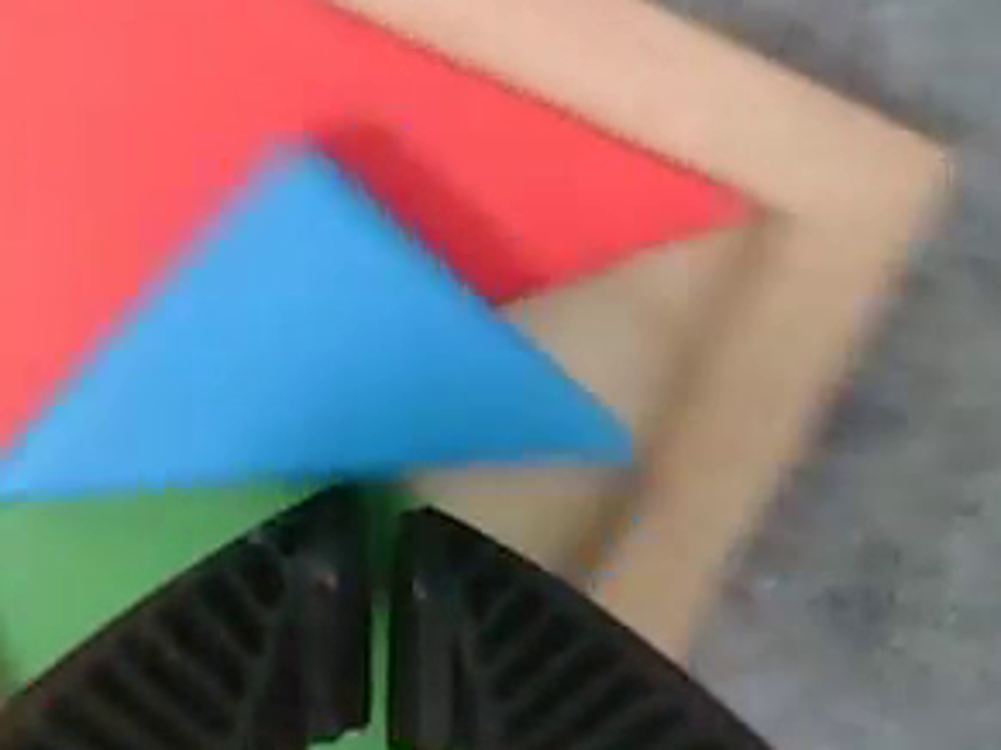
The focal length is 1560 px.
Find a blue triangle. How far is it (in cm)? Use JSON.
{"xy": [297, 349], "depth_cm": 12.3}
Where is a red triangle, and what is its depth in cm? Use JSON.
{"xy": [22, 56], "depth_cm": 11.9}
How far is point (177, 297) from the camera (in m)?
0.122
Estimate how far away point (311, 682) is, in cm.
11.4
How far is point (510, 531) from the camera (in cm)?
13.6
